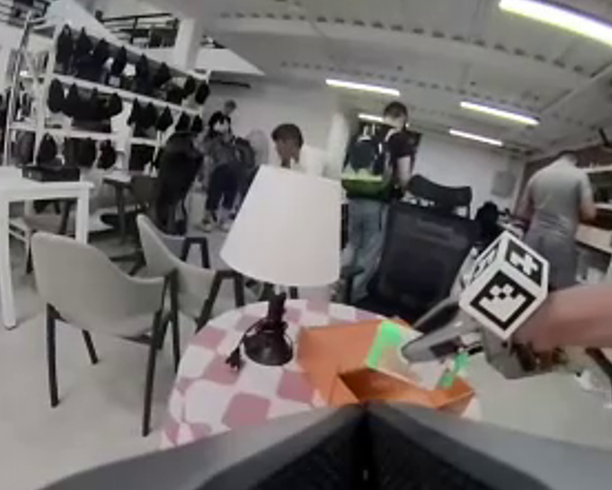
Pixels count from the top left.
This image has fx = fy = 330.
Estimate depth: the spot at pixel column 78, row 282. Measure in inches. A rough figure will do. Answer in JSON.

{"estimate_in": 38}

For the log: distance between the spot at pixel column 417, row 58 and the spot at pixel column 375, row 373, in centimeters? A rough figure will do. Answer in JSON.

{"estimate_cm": 435}

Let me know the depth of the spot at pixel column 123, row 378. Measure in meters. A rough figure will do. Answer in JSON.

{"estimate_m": 1.45}

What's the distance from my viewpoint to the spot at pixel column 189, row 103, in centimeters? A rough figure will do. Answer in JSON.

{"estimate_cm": 370}

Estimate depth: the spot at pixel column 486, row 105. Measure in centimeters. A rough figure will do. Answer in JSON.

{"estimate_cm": 422}

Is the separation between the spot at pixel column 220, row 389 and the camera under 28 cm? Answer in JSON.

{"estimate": false}

